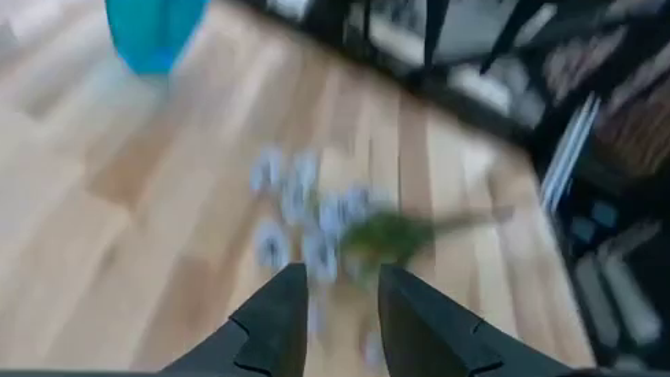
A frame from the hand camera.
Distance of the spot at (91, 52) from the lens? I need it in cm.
Maybe 39.5 cm.
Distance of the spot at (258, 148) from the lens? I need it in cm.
Maybe 41.8 cm.
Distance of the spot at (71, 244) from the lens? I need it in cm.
Maybe 27.2 cm.
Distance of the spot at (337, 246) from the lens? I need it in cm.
Maybe 38.4 cm.
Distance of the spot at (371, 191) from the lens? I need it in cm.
Maybe 45.6 cm.
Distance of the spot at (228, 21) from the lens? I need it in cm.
Maybe 54.2 cm.
